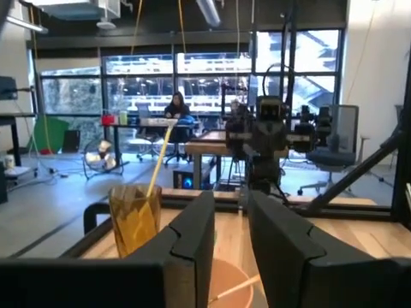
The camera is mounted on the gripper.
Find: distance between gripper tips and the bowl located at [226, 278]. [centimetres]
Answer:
32.0 cm
